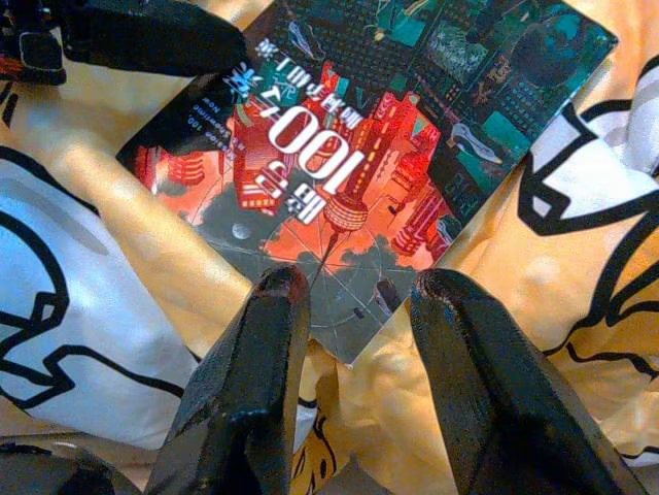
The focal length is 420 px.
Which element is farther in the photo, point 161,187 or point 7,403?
point 7,403

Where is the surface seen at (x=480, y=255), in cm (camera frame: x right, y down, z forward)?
(6.8, 0.6, 18.9)

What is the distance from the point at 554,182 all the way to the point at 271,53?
0.465 ft

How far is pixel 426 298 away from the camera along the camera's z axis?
9.2 cm

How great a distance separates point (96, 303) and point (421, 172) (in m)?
0.162

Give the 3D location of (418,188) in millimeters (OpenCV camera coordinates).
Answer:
(40, -24, 189)

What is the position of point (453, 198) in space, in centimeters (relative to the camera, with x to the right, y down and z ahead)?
(5.5, -1.9, 18.6)

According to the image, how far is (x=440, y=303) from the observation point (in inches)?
3.31

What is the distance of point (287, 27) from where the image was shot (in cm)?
20.0

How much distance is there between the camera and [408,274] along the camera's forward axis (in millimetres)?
184

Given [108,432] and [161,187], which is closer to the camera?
[161,187]

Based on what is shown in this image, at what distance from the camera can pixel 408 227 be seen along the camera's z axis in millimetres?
186

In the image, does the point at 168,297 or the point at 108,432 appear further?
the point at 108,432

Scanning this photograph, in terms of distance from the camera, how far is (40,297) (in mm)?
194

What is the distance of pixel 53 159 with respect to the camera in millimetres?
181

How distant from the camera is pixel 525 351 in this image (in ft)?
0.223

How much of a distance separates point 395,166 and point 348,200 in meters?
0.027

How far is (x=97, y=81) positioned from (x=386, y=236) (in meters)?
0.147

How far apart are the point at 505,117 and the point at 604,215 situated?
59mm

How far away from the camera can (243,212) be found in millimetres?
187
